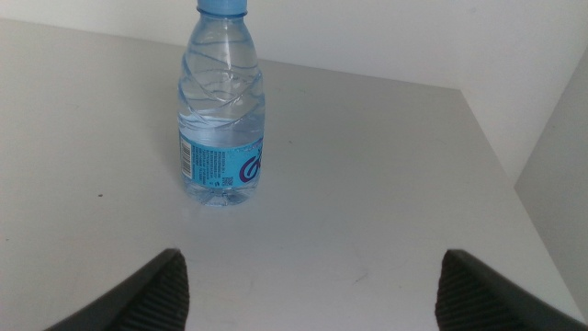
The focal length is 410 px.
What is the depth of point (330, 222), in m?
0.351
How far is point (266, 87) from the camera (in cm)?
56.4
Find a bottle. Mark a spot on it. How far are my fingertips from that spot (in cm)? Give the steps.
Where the fingertips would meet: at (313, 279), depth: about 11.9 cm
Bottle: at (221, 97), depth: about 29.3 cm
Forward = object depth - fingertip depth = 29.3 - 11.9 = 17.4 cm
Right of the fingertips: about -5.4 cm
Down from the fingertips: about -8.1 cm
Distance = sqrt(forward^2 + right^2 + down^2) = sqrt(17.4^2 + (-5.4)^2 + (-8.1)^2) = 19.9 cm
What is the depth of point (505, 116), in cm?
66.3
